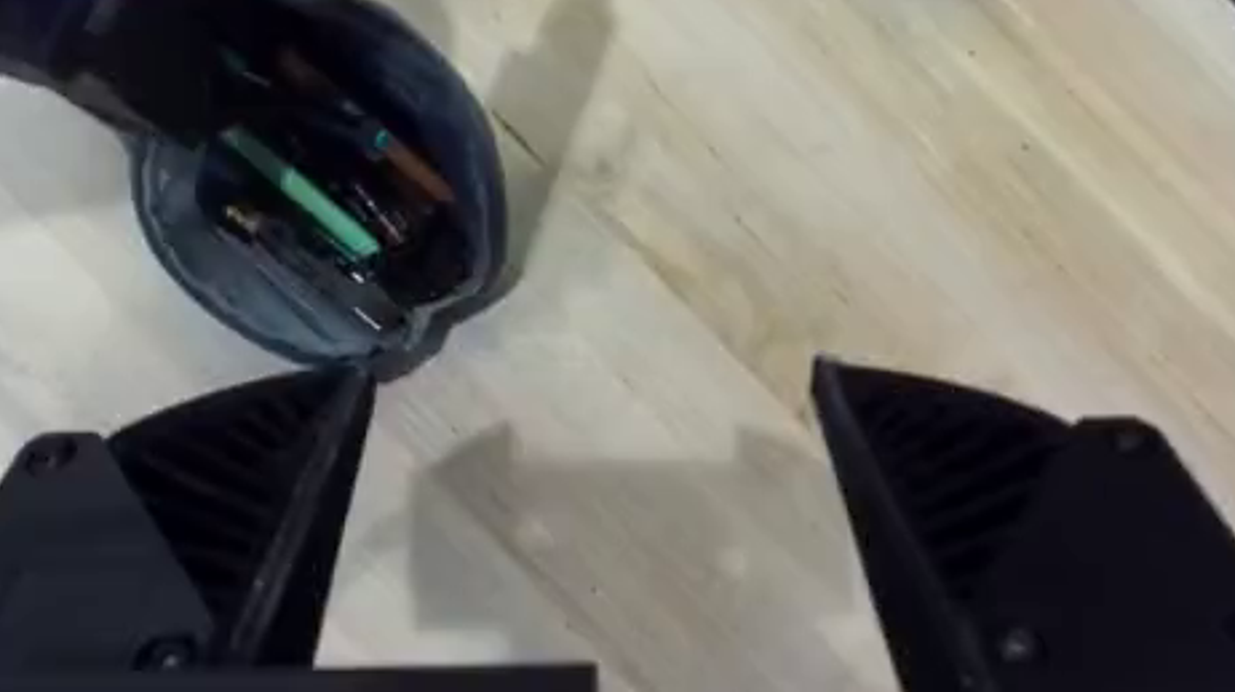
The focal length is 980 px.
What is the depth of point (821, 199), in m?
0.47
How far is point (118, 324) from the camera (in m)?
0.43
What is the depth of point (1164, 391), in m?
0.47
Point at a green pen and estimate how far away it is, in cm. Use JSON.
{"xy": [340, 225], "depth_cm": 40.5}
